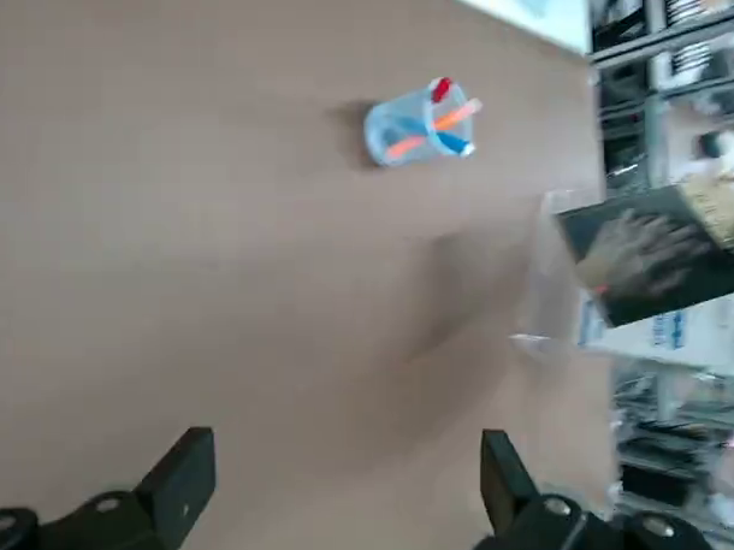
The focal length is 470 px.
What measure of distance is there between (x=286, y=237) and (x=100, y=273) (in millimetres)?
188

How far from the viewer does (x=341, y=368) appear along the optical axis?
56.4cm

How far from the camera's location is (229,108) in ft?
1.526

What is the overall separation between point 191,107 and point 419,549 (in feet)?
2.116

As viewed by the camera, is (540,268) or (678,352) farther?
(540,268)

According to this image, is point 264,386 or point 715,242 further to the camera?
point 715,242

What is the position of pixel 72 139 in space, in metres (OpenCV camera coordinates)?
(-0.231, -0.107, 0.370)

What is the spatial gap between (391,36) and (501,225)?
0.370m

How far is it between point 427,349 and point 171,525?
0.589 metres

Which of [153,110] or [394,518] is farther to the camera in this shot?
[394,518]

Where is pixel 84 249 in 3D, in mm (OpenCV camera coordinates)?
(-225, -20, 374)

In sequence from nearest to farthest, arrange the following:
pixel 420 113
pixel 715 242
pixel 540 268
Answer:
pixel 420 113
pixel 715 242
pixel 540 268

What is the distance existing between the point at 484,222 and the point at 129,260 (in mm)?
570

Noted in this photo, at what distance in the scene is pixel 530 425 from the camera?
2.979ft

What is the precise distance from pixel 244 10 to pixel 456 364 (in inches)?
21.71

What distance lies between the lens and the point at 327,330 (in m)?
0.551

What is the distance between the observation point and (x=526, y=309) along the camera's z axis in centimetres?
89.8

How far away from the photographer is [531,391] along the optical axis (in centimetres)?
91.3

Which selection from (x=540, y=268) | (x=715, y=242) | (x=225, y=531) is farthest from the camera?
(x=540, y=268)

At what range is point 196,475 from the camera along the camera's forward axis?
0.128 metres

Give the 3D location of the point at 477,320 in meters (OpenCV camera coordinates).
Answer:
(0.184, 0.077, 0.777)

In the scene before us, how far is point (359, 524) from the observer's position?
1.908ft

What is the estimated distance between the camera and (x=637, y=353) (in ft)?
2.579
